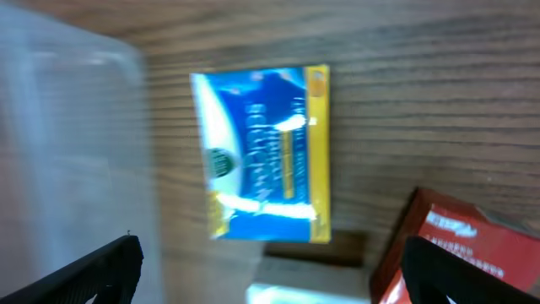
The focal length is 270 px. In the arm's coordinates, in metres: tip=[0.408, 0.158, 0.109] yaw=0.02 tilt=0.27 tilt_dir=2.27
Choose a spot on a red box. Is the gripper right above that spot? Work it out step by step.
Red box: pixel (492, 241)
Where the gripper would land: (289, 180)
Gap right in the picture ~ 0.119 m
Gap up in the picture ~ -0.029 m
Picture right, in the arm's axes = (cos(yaw), sin(yaw)) = (cos(0.02), sin(0.02)) = (1.000, 0.020)
Picture up, in the arm's axes = (-sin(yaw), cos(yaw)) = (-0.020, 1.000)
Move = gap right * picture right + gap up * picture up = 0.119 * (1.000, 0.020) + (-0.029) * (-0.020, 1.000) = (0.120, -0.027) m
Target = tip + move = (0.408, 0.158) + (0.120, -0.027) = (0.528, 0.131) m
Length of the move = sqrt(0.120**2 + (-0.027)**2) = 0.123 m
Lined up (within 0.02 m)? 0.123 >= 0.02, so no
